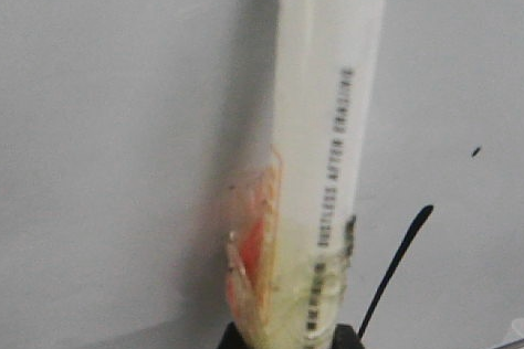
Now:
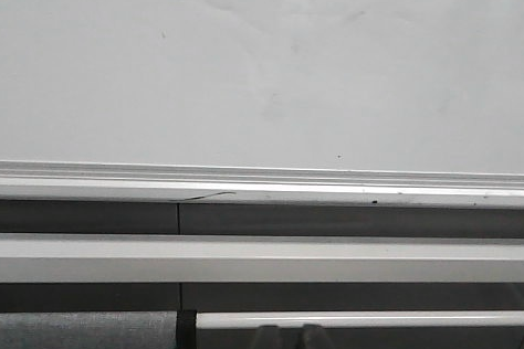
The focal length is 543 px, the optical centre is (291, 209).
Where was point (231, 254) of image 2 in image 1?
out of view
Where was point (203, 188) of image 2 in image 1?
out of view
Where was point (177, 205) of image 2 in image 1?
out of view
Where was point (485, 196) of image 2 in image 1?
out of view
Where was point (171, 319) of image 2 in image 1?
out of view
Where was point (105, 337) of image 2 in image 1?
out of view
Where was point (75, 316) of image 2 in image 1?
out of view
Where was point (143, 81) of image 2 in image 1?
out of view
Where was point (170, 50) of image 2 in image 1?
out of view
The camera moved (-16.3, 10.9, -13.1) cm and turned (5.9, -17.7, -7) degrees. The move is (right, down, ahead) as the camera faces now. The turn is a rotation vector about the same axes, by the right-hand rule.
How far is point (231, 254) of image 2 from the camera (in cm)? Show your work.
In image 1: out of view, so can't triangulate
Depth by eye ≈ 30.1 cm
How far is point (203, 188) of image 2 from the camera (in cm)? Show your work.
In image 1: out of view, so can't triangulate
Depth by eye ≈ 27.0 cm
